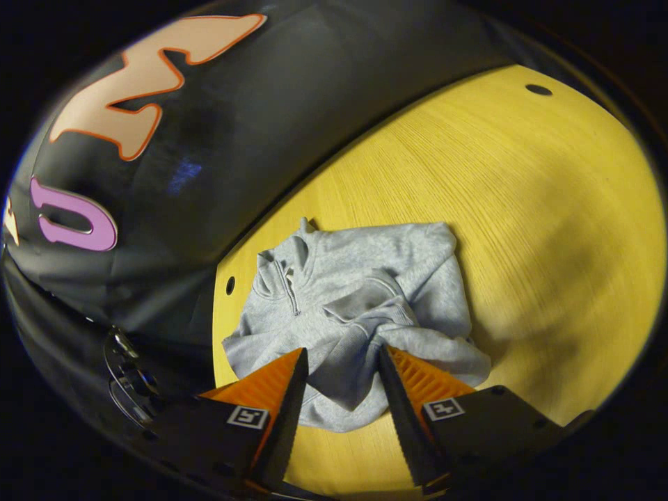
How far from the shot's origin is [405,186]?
0.293m

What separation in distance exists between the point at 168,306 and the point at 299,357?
0.688 metres

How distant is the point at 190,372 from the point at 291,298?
873 millimetres

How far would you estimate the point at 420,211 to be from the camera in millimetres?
262

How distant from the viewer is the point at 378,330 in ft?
0.485

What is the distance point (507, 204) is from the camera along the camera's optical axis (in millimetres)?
185

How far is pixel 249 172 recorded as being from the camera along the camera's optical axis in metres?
0.374

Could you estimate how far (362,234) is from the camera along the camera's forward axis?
0.950 ft

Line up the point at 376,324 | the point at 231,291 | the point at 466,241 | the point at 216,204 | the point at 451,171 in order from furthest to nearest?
the point at 231,291 → the point at 216,204 → the point at 451,171 → the point at 466,241 → the point at 376,324

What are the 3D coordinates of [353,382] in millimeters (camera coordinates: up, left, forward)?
(-98, -13, 123)

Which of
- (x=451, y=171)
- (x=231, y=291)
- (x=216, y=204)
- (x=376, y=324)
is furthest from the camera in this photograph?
(x=231, y=291)

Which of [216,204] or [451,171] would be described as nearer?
[451,171]

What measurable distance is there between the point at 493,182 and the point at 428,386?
0.820 feet

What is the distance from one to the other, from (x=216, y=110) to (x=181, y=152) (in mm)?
104

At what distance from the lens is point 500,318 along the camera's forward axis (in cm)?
15.4

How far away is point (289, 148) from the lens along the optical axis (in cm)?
35.6

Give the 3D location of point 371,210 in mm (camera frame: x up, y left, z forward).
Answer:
(66, -55, 319)

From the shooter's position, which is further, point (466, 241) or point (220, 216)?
point (220, 216)

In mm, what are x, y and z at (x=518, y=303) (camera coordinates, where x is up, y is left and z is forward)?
(-53, -167, 146)

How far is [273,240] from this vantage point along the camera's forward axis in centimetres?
47.9

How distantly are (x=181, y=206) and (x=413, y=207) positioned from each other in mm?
429

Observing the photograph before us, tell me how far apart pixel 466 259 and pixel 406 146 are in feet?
0.782

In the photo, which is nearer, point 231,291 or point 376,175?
point 376,175
